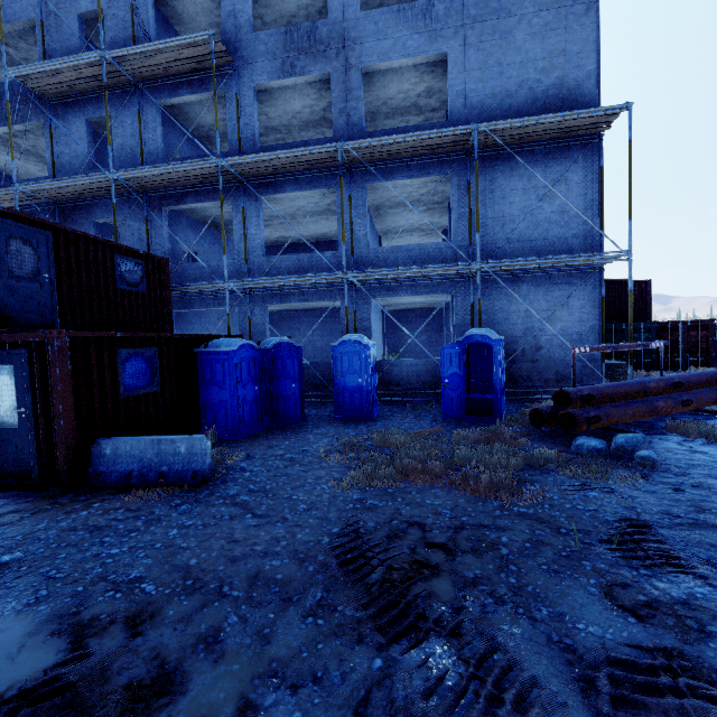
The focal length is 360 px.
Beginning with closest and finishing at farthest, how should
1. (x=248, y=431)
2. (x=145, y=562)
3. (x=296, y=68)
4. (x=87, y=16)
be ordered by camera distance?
1. (x=145, y=562)
2. (x=248, y=431)
3. (x=296, y=68)
4. (x=87, y=16)

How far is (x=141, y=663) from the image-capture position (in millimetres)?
2674

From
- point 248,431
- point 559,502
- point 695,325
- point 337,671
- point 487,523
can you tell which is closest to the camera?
point 337,671

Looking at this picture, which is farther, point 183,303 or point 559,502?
point 183,303

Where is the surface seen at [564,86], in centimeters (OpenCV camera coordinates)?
(655, -866, 1143)

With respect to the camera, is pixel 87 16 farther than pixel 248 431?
Yes

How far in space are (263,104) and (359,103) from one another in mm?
4929

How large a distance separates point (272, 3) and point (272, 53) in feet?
13.3

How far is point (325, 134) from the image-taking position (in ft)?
56.7

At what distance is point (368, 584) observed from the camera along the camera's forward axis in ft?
11.0

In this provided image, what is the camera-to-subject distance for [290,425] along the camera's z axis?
391 inches

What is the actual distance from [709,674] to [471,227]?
11559 mm

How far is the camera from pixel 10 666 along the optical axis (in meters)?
2.62

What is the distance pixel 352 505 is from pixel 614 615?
2952mm

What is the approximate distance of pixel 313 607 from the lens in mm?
3156

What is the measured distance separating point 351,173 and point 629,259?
9.04 meters

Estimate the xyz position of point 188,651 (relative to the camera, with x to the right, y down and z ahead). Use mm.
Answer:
(-1314, 2268, 2775)

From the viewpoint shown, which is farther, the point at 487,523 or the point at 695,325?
the point at 695,325

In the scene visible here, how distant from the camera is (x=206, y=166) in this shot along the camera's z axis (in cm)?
1174

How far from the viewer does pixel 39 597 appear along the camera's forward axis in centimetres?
332

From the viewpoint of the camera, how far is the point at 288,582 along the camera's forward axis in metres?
3.46

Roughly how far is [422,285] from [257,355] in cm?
632

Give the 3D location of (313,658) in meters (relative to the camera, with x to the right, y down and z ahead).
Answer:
(-0.34, 2.24, 2.68)
